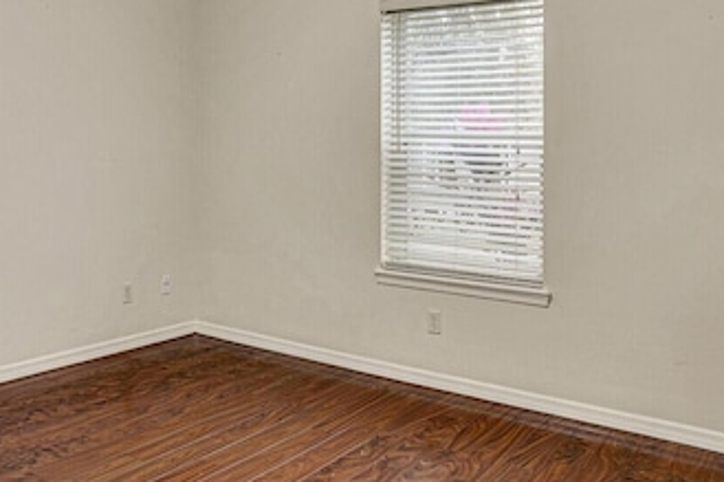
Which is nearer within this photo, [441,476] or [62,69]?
[441,476]

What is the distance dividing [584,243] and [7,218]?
111 inches

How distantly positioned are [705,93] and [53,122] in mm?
3159

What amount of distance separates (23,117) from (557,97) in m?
2.66

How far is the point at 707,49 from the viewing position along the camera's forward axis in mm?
2925

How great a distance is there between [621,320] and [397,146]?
1.40 meters

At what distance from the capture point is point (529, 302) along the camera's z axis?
3445 mm

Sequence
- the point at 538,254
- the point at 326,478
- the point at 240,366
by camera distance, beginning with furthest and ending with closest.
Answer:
the point at 240,366, the point at 538,254, the point at 326,478

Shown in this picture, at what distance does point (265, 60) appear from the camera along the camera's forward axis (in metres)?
4.26

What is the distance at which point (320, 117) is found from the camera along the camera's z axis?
160 inches

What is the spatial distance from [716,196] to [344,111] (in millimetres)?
1900

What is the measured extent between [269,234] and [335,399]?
3.94ft

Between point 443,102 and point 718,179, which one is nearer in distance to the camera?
point 718,179

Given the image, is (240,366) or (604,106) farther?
(240,366)

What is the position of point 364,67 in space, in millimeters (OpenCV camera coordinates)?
(9, -943, 3879)

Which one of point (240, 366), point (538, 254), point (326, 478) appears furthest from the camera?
point (240, 366)

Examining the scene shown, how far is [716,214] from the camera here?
9.74ft

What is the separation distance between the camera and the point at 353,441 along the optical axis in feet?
10.1

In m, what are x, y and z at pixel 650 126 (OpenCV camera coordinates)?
(1.21, -0.49, 3.08)

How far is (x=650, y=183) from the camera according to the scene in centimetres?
310

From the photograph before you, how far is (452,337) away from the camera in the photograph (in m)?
3.70

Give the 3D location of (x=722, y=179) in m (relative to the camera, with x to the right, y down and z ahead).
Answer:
(1.43, -0.25, 2.94)

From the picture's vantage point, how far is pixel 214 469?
2775 mm
